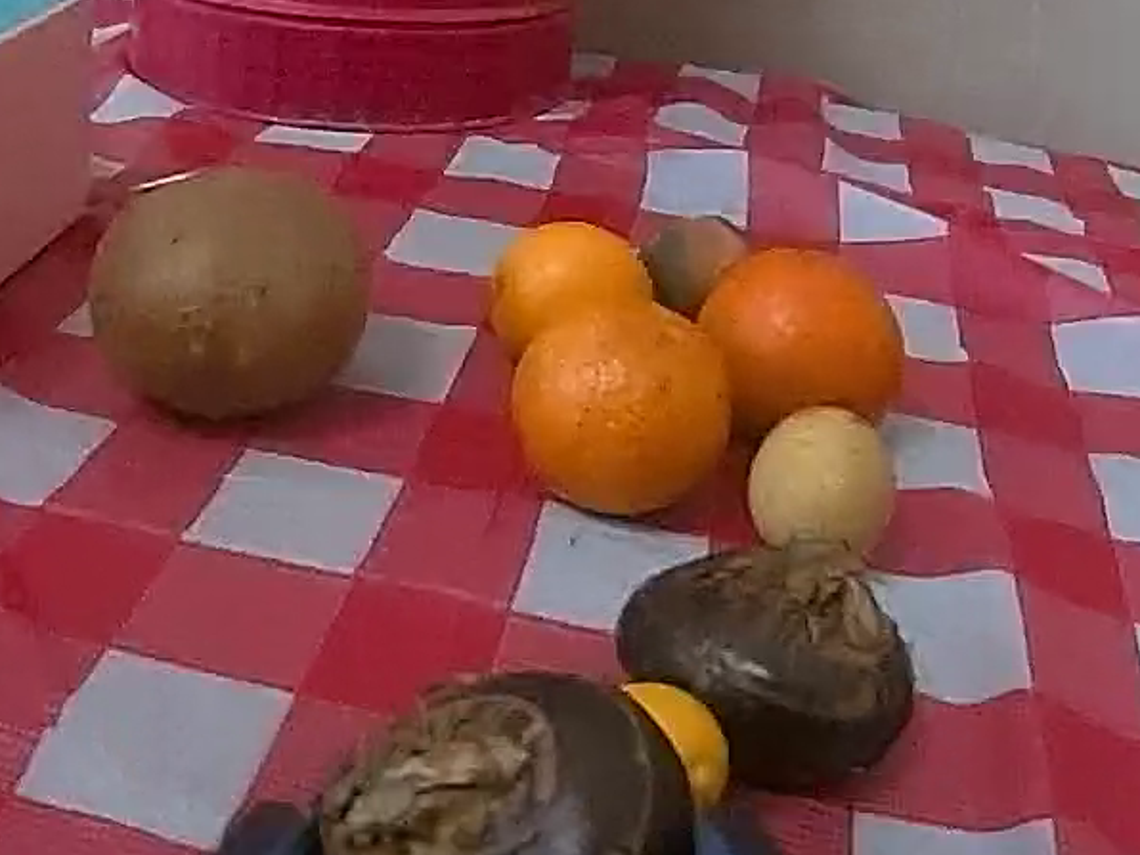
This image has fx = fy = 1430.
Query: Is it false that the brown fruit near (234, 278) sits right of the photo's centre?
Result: yes
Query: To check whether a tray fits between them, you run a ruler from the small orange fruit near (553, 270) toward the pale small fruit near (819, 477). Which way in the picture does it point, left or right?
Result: right
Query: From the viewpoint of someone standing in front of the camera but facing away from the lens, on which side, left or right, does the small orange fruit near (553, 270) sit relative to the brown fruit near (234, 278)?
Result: right
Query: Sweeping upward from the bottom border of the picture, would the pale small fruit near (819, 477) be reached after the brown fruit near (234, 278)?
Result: no
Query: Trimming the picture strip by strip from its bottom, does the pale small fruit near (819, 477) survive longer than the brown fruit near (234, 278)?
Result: no
